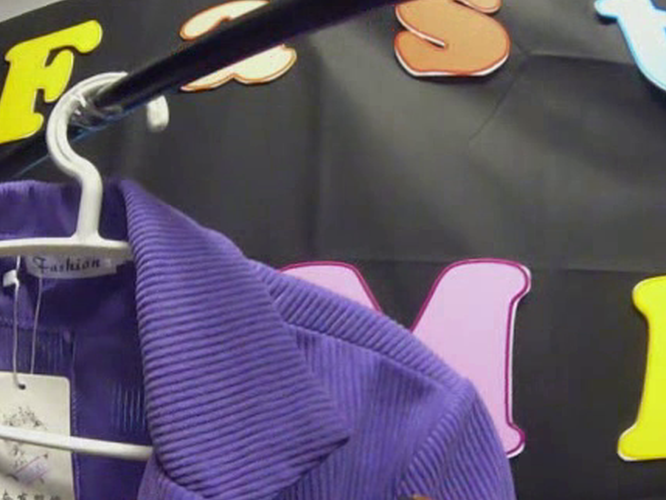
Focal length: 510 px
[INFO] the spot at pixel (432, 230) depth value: 636 mm
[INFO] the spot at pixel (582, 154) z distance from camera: 637 mm
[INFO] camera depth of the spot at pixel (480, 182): 645 mm
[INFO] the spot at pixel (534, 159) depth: 644 mm
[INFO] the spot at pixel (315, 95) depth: 707 mm
